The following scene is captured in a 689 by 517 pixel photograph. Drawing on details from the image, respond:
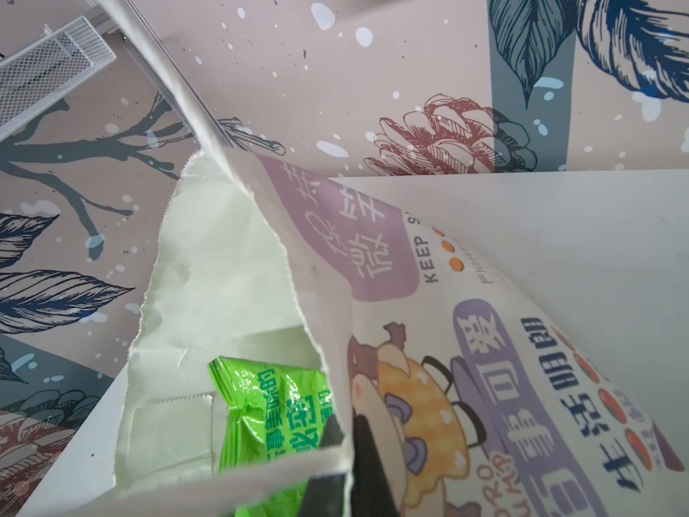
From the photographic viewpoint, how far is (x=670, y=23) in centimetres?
28.2

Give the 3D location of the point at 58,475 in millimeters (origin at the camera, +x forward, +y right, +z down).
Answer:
(454, -408, 289)

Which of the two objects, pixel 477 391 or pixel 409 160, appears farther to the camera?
pixel 409 160

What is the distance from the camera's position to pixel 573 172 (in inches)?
15.66

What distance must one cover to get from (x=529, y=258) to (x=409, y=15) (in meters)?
0.304

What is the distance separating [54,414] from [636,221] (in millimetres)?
864

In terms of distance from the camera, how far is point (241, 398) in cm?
19.3

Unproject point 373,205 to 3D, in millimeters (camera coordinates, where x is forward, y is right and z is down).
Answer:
(176, 16, -28)

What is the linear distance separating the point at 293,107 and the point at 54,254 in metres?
0.449

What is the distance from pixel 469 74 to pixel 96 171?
23.84 inches

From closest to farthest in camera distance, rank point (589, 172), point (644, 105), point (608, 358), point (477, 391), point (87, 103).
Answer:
point (477, 391)
point (608, 358)
point (644, 105)
point (589, 172)
point (87, 103)

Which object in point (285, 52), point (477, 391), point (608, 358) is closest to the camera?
point (477, 391)

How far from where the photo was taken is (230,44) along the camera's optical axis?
504 millimetres

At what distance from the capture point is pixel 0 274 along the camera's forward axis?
0.456 m

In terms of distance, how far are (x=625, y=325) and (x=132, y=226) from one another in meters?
0.731

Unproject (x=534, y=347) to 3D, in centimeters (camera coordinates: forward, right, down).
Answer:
(17.2, 10.5, 4.6)

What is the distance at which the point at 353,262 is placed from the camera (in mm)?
144

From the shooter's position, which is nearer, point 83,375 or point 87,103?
point 87,103

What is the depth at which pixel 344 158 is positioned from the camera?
0.585 metres

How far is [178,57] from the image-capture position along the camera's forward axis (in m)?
0.567

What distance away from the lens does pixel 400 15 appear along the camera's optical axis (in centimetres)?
37.3

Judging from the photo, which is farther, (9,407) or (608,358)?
(9,407)

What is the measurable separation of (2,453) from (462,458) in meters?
0.699
